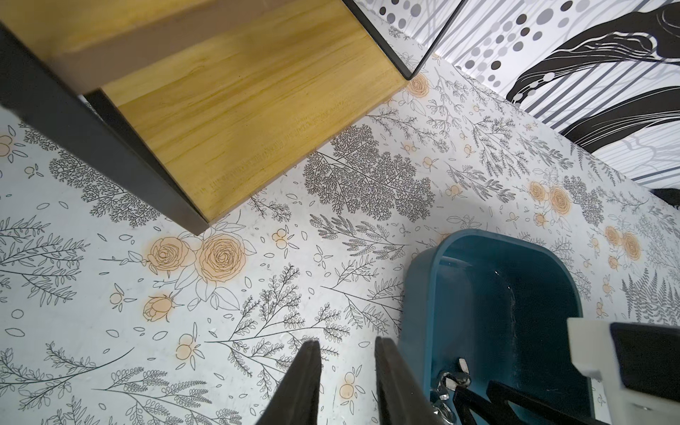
Is the distance from the camera to pixel (218,395) smaller than the distance from the camera to pixel (116,58)?

No

How far is pixel (540,166) from me, looking through this camera?

34.2 centimeters

What's the camera depth reading for pixel (594,199)?

35.7 centimeters

Which is nearer in depth, pixel (244,97) or pixel (445,126)?

Pixel (244,97)

